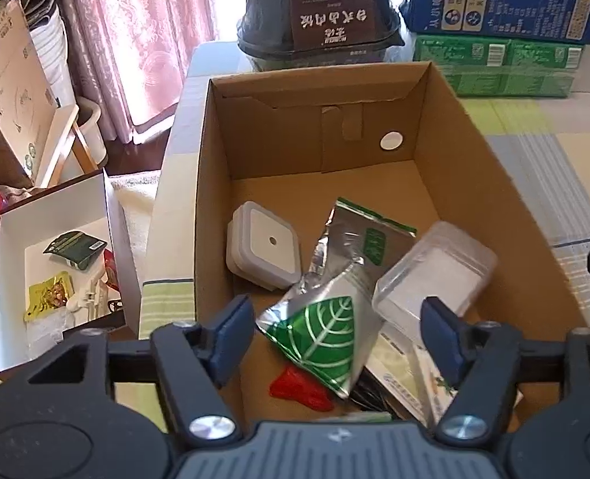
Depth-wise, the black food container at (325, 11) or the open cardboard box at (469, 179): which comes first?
Closer: the open cardboard box
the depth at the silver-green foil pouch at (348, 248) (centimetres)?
I'd say 33.8 centimetres.
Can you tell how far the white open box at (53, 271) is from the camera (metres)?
It's roughly 0.713 metres from the lens.
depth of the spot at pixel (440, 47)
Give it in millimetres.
It's about 468 millimetres away.
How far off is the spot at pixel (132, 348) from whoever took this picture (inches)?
About 3.8 inches.
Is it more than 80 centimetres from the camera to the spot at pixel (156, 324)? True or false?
false
